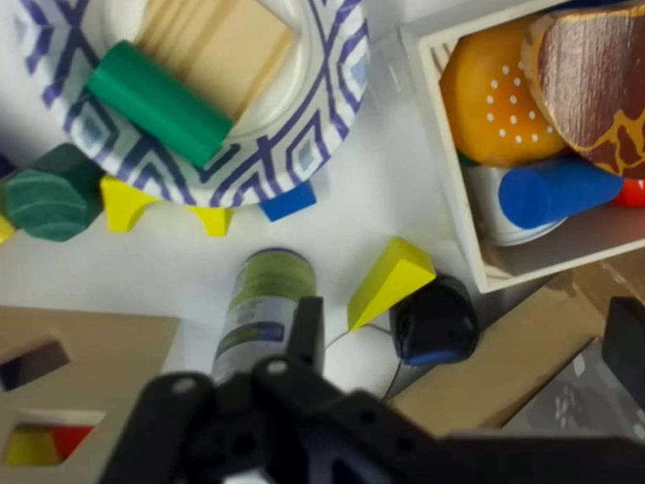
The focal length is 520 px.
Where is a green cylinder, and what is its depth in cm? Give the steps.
Location: (159, 104)
Opposite edges: (142, 129), (179, 80)
Size in the image = √((179 - 142)² + (129 - 80)²) = 61 px
Actual size ≈ 2.9 cm
Depth = focal length × actual size / size in the image = 520 × 2.9 / 61 = 24.7 cm
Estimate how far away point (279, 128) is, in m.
0.277
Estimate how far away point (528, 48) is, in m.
0.217
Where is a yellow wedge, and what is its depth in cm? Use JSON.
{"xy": [393, 281], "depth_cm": 29.2}
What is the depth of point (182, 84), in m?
0.253
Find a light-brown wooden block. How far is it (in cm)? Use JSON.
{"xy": [225, 50], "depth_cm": 25.5}
